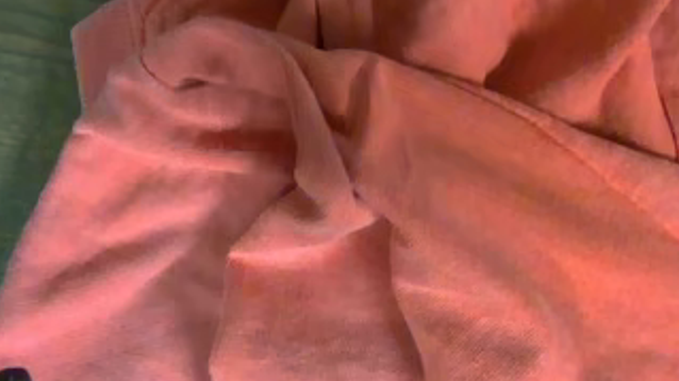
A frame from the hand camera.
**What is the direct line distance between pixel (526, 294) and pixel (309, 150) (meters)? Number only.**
0.062

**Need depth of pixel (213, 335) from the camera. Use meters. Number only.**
0.178

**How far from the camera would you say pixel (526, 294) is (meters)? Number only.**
0.158

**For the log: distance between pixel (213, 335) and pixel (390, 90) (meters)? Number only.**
0.077

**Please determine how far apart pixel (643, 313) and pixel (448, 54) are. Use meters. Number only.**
0.086

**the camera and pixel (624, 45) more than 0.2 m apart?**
no

